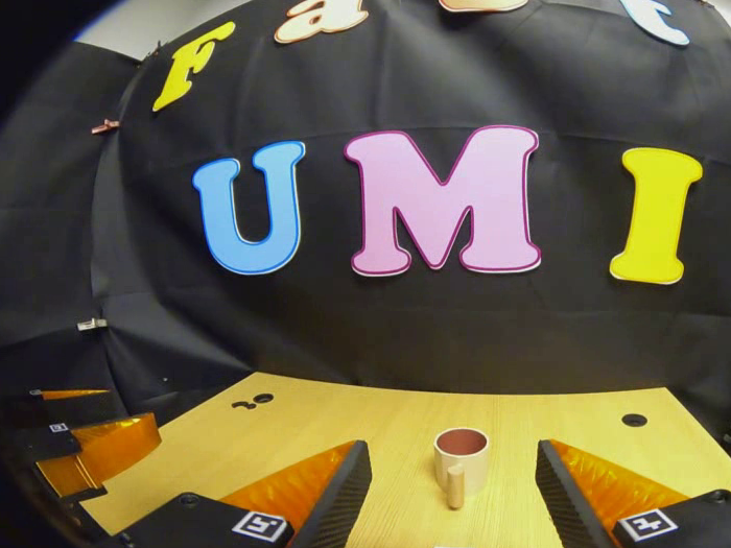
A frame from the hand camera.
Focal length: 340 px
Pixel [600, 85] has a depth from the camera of 16.5 inches.
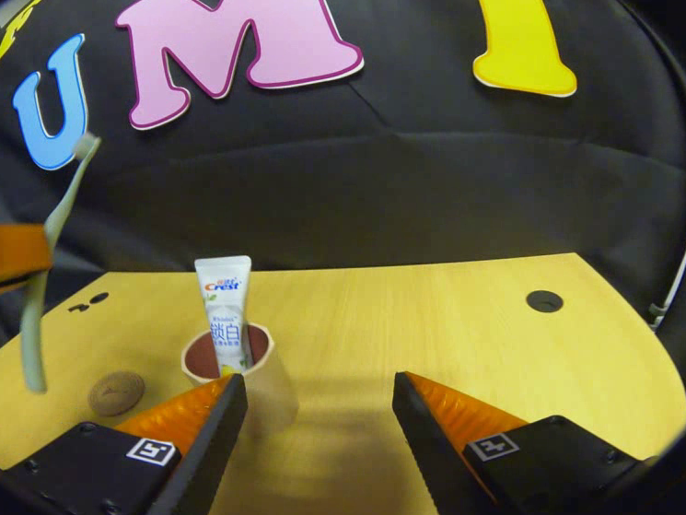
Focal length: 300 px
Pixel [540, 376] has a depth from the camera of 9.0 inches.
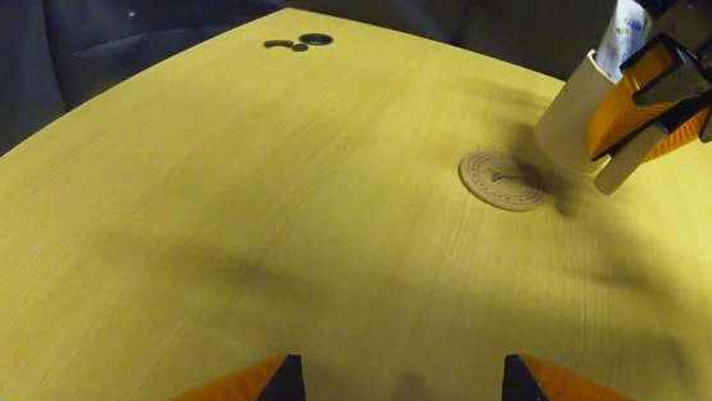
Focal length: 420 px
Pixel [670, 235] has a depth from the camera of 12.8 inches.
